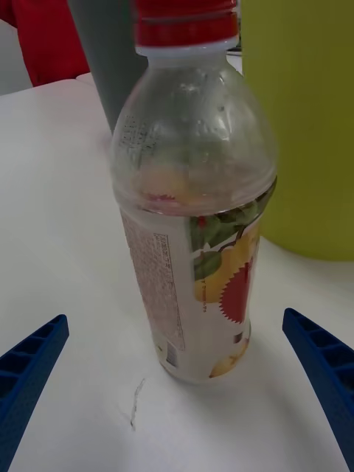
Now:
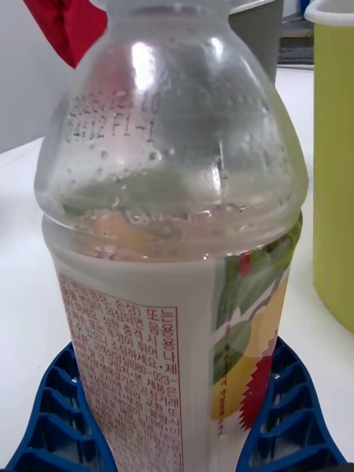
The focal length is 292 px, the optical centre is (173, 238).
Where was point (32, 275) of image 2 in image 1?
out of view
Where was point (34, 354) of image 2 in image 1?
out of view
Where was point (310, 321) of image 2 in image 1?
hidden
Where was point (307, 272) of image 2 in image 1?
hidden
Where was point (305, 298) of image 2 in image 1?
hidden
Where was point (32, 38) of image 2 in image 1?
out of view
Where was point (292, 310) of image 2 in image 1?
hidden
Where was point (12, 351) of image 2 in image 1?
out of view
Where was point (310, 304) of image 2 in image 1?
hidden
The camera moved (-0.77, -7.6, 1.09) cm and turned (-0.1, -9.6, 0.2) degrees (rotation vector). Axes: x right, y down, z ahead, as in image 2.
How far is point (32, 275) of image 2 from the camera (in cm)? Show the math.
Match in image 1: out of view, so can't triangulate
Depth: about 38.2 cm
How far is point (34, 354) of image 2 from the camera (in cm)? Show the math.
Match in image 1: out of view, so can't triangulate
Depth: about 28.7 cm
